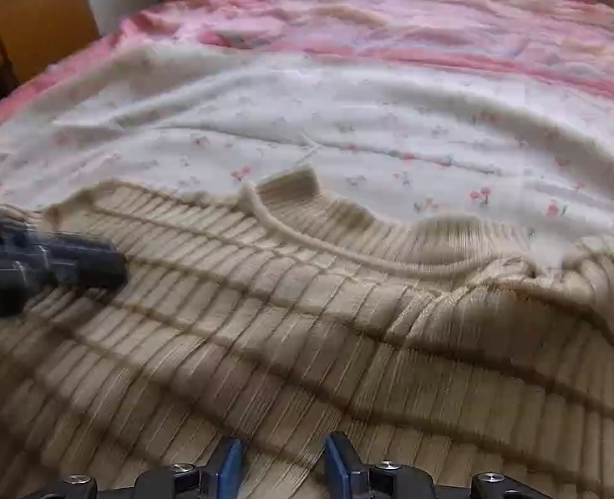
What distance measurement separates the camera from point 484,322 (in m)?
0.16

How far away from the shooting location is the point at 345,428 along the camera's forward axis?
15.6 centimetres

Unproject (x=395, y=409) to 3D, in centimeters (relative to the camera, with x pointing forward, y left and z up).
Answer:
(15.7, -3.1, -5.5)

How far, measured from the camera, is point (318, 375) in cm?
16.9

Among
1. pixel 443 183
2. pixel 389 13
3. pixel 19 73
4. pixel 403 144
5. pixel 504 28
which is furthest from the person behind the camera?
pixel 19 73

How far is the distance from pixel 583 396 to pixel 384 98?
12.43 inches

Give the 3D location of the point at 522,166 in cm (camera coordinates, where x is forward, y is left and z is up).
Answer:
(30.0, -14.7, 6.2)

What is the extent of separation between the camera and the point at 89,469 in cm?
15.2

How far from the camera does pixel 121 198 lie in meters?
0.29

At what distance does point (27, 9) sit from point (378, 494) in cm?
154.6

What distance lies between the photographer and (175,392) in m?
0.17

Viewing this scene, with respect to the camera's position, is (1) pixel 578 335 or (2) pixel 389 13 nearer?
(1) pixel 578 335

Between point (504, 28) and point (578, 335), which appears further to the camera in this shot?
point (504, 28)

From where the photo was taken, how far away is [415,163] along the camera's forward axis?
312 millimetres

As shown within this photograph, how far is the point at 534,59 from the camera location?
460mm

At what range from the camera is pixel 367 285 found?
19.5cm

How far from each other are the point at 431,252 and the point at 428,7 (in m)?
0.61

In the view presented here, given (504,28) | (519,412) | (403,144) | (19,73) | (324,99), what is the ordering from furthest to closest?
1. (19,73)
2. (504,28)
3. (324,99)
4. (403,144)
5. (519,412)

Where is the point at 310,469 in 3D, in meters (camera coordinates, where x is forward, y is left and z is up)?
(0.146, -0.002, -0.073)

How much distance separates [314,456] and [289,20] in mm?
671

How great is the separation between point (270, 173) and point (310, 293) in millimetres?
156

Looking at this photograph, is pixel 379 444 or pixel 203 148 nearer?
pixel 379 444

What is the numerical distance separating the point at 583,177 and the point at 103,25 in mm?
2277
